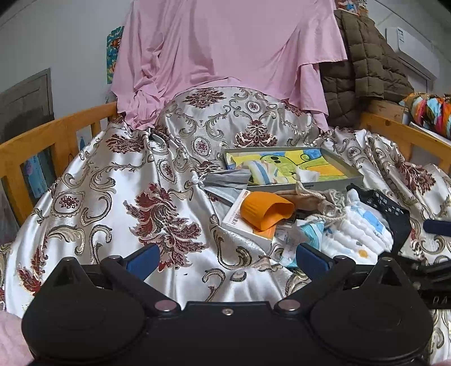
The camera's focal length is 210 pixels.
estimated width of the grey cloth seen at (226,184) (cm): 7.3
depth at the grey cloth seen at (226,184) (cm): 42.0
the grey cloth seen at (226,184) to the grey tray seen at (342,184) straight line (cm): 29.4
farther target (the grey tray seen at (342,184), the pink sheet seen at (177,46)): pink sheet
